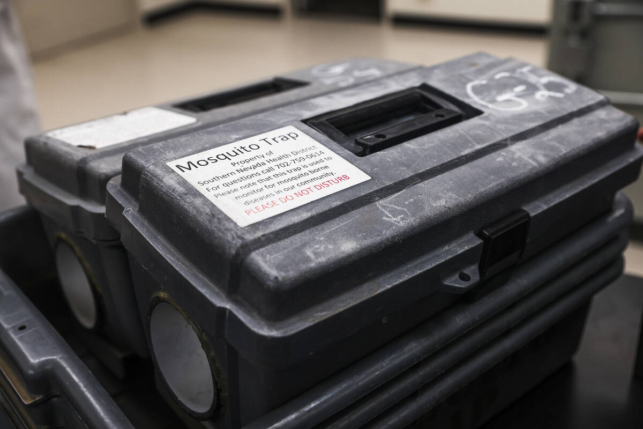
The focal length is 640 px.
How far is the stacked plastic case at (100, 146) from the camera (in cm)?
63.6
